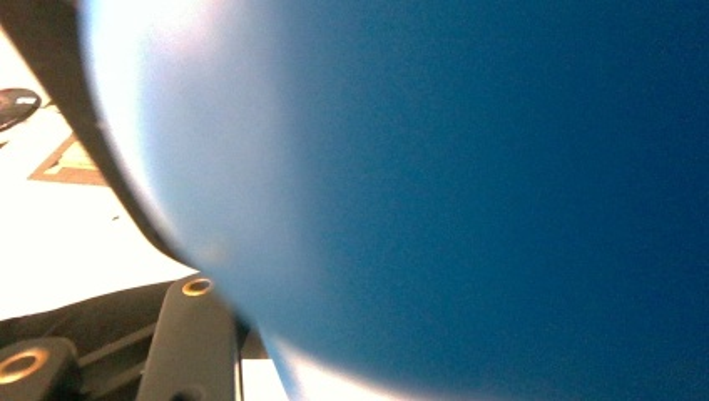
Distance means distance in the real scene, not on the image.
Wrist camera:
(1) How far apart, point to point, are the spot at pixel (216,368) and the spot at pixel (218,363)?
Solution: Approximately 0.001 meters
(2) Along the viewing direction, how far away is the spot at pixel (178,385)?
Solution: Approximately 0.060 meters
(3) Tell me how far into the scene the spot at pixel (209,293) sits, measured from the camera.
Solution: Approximately 0.082 meters
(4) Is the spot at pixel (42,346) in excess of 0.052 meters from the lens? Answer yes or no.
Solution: Yes
